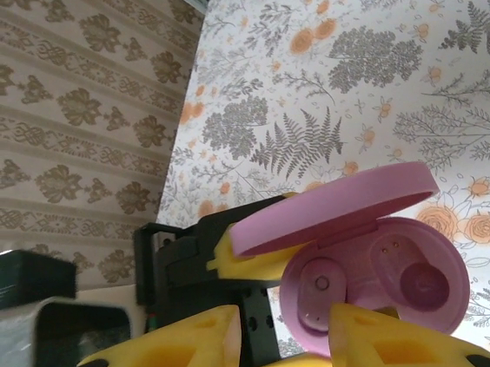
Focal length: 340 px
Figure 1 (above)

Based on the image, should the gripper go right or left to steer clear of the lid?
Left

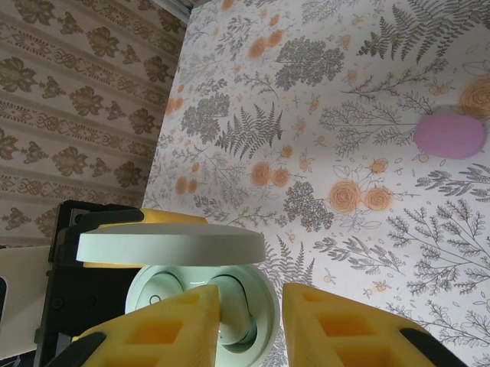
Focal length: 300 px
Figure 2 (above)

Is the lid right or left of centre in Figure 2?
Left

